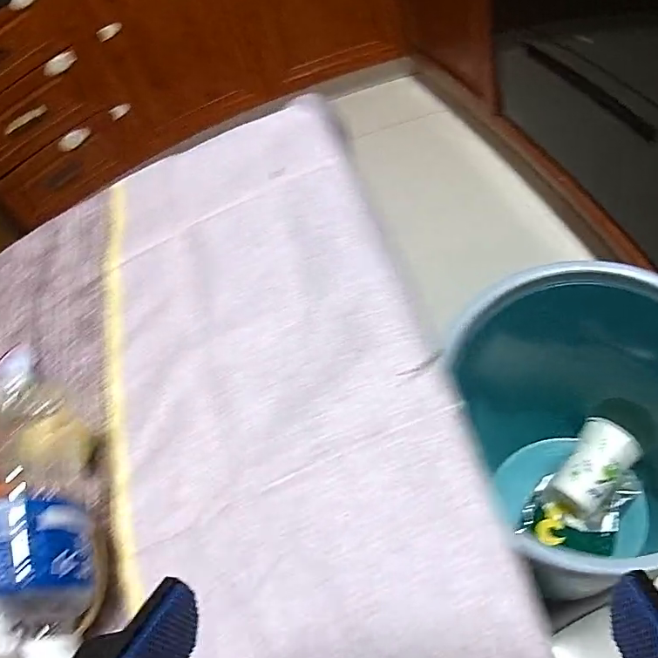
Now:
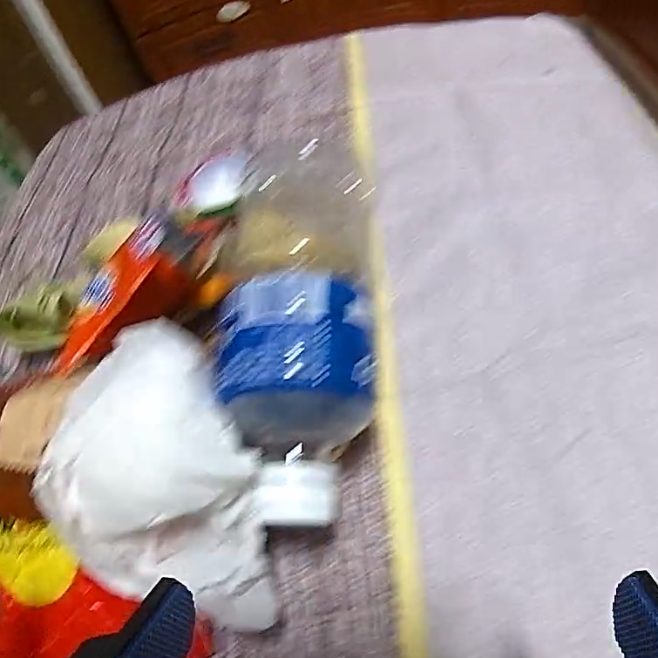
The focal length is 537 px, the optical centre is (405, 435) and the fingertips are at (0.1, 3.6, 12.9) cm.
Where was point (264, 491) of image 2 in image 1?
out of view
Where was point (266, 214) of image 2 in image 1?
out of view
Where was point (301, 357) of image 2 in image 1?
[16, 565]
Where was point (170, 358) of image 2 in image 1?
out of view
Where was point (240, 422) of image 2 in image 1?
[6, 611]
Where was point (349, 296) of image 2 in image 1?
[44, 507]
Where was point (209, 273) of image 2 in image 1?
out of view
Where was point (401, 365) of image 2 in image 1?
[136, 527]
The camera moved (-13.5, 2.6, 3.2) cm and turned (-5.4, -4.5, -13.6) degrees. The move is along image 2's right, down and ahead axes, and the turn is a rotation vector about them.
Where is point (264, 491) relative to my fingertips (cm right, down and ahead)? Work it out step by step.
Match in image 1: out of view, so can't triangulate
Depth ≈ 18.6 cm
Right of the camera = (x - centre x) · depth / focal length = (264 - 405) · 18.6 / 537 = -4.9 cm
Down from the camera = (y - centre y) · depth / focal length = (491 - 435) · 18.6 / 537 = 1.9 cm
Offset = (right, down, depth) - fingertips = (-4.9, 1.9, 18.6) - (0.1, 3.6, 12.9) = (-5.0, -1.7, 5.7) cm
Would the fingertips close on that exact spot? no
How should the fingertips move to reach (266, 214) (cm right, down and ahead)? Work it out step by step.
Match in image 1: out of view, so can't triangulate
Depth ≈ 19.6 cm
Right of the camera ≈ -5.5 cm
Down from the camera ≈ -8.8 cm
Offset = (right, down, depth) - fingertips = (-5.5, -8.8, 19.6) - (0.1, 3.6, 12.9) = (-5.6, -12.4, 6.7) cm
Would the fingertips close on that exact spot? no
